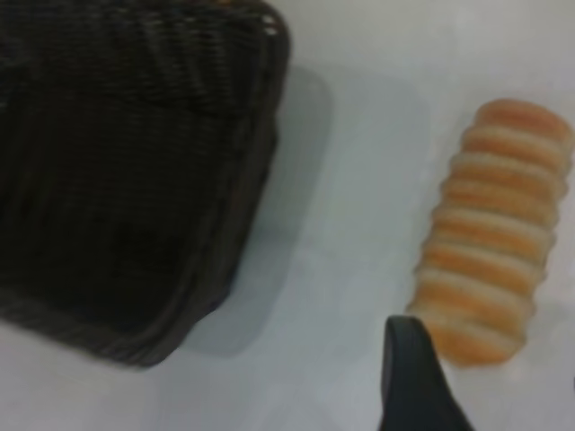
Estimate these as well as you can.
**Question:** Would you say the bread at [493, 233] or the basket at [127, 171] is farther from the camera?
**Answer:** The basket

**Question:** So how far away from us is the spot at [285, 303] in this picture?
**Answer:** Around 34.7 centimeters

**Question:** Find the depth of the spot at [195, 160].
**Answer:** Around 38.1 centimeters

